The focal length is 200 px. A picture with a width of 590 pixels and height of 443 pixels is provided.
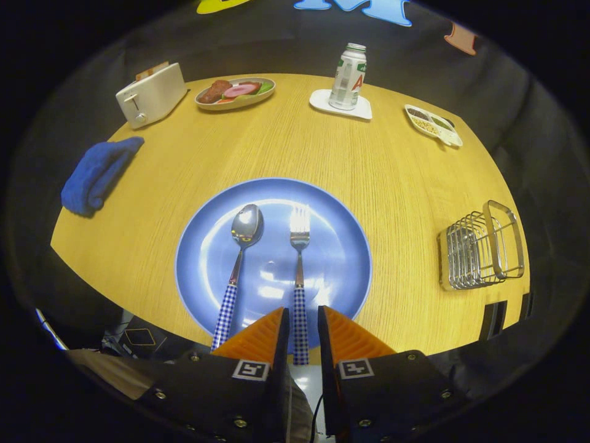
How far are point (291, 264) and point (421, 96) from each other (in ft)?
2.562

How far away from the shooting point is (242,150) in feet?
1.022

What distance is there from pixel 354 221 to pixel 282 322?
0.146 m

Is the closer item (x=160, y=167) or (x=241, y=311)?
(x=241, y=311)

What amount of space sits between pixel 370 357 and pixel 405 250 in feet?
0.650

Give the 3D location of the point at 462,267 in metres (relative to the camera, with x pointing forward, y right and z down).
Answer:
(0.178, 0.205, 0.062)

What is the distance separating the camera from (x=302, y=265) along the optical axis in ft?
0.703

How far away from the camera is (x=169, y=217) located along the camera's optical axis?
25.0cm

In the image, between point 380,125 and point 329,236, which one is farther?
point 380,125

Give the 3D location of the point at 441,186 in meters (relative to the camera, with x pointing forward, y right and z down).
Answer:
(0.287, 0.260, -0.076)

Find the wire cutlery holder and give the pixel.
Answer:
(479, 249)

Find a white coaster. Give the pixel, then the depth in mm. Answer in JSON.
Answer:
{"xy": [322, 101], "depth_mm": 389}

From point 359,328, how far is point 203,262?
0.184 meters

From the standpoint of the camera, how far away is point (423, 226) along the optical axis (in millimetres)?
250

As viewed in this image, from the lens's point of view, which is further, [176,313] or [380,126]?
[380,126]

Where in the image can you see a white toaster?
(150, 95)

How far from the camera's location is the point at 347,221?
0.739 ft

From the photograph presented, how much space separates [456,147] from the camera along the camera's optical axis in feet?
1.170

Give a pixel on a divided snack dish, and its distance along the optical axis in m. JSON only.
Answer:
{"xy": [432, 125], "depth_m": 0.358}

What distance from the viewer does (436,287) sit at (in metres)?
0.207

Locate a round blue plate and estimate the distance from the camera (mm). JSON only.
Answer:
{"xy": [338, 246], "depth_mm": 226}

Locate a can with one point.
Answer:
(349, 77)

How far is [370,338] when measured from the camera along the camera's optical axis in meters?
0.090
